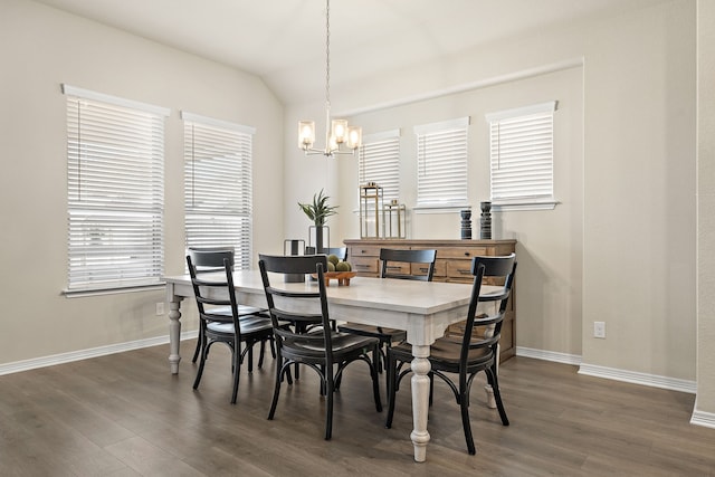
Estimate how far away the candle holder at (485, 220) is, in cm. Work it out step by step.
Opposite edges: (485, 201), (485, 239)
Actual size ≈ 35.1 cm
Apparent size = 239 - 201 = 38 px
Focal length ≈ 470 px
Distance from the camera = focal length · actual size / apparent size = 470 · 35.1 / 38 = 434.1 cm
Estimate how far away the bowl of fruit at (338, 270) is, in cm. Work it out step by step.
Opposite edges: (324, 273), (356, 273)
Actual size ≈ 21.2 cm
Apparent size = 356 - 324 = 32 px
Distance from the camera = focal length · actual size / apparent size = 470 · 21.2 / 32 = 311.4 cm
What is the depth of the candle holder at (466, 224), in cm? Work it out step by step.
Opposite edges: (465, 209), (466, 239)
Actual size ≈ 28.9 cm
Apparent size = √((466 - 465)² + (239 - 209)²) = 30 px
Distance from the camera = focal length · actual size / apparent size = 470 · 28.9 / 30 = 452.8 cm
